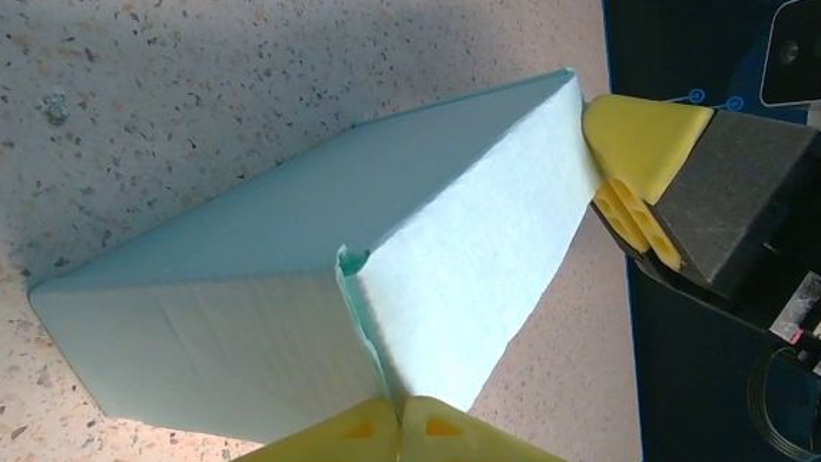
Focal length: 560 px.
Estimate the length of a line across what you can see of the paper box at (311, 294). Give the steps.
True size ≈ 14.5 cm
Edge pixels: (69, 361), (580, 221)
Size in pixels = sqrt((580 - 69)^2 + (361 - 221)^2) = 530 px
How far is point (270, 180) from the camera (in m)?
0.185
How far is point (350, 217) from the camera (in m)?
0.110
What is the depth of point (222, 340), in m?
0.106
